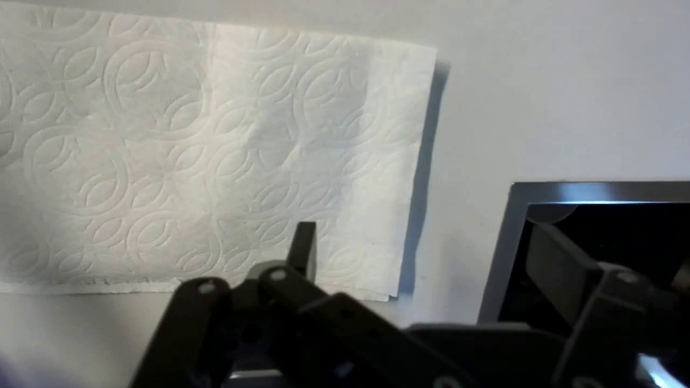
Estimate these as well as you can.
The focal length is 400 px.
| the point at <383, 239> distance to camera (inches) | 11.4 |
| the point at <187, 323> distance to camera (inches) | 3.7 |
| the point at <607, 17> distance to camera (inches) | 9.4 |
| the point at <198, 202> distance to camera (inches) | 10.2 |
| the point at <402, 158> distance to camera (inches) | 10.1 |
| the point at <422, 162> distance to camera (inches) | 10.6 |
